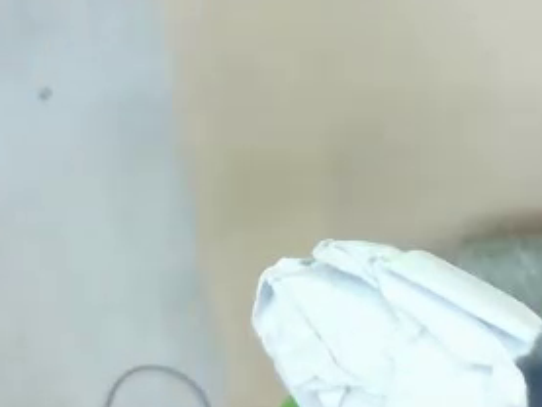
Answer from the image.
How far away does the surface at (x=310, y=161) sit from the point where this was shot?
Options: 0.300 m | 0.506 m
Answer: 0.300 m
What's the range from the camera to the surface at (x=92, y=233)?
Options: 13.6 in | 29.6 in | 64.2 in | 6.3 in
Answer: 29.6 in
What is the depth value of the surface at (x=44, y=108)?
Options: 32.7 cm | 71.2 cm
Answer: 71.2 cm
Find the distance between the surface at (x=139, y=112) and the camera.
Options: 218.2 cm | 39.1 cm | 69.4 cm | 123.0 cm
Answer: 69.4 cm
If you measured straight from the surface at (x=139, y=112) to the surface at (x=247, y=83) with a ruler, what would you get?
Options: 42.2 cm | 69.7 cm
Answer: 42.2 cm
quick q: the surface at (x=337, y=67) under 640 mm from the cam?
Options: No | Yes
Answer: Yes
